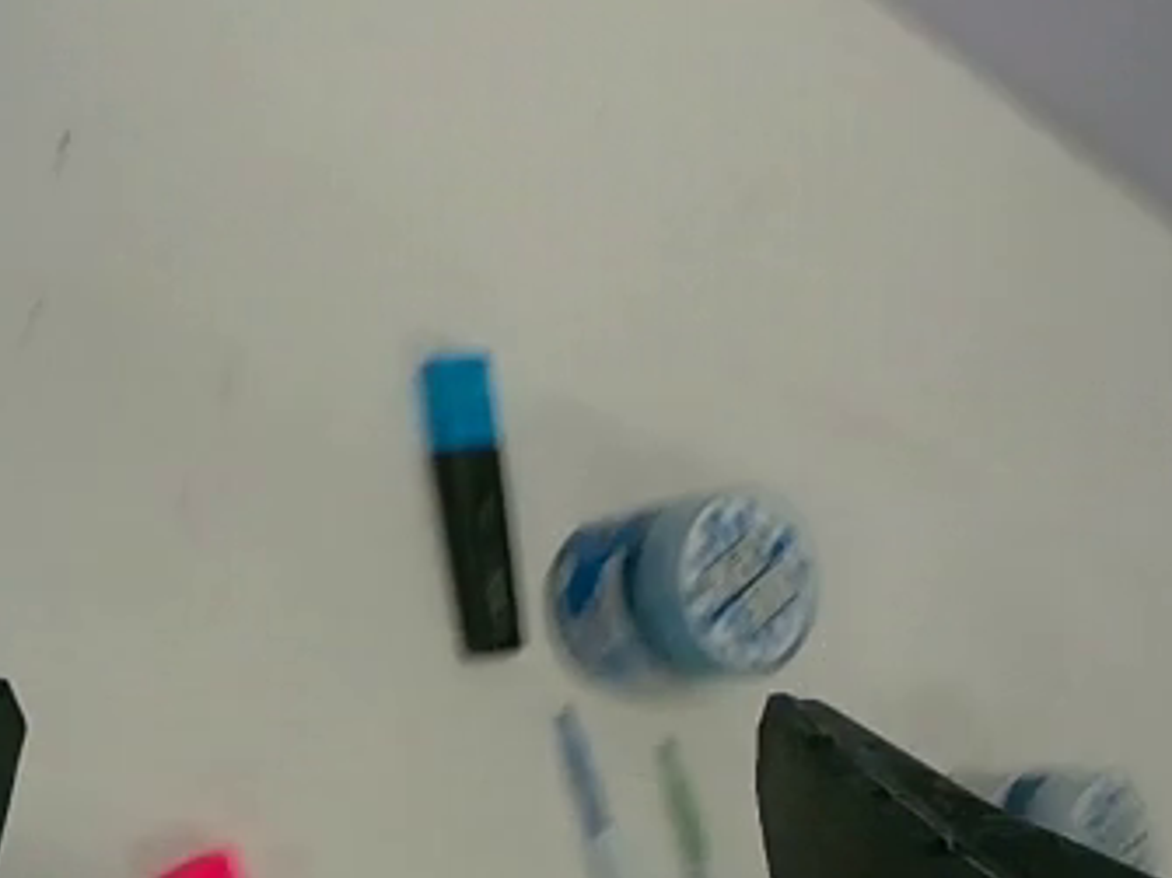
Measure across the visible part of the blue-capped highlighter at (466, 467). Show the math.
Real size ≈ 10.2 cm
Opposite edges: (451, 356), (491, 651)
Size in pixels = √((491 − 451)² + (651 − 356)²) = 298 px
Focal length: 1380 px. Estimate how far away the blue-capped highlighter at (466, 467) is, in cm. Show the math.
Distance from the camera = focal length × real size / size in pixels = 1380 × 10.2 / 298 = 47.2 cm
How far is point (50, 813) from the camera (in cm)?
39.6
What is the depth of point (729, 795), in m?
0.535
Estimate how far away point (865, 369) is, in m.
0.613
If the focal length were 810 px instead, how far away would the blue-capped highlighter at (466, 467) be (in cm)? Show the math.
Distance from the camera = focal length × real size / size in pixels = 810 × 10.2 / 298 = 27.7 cm
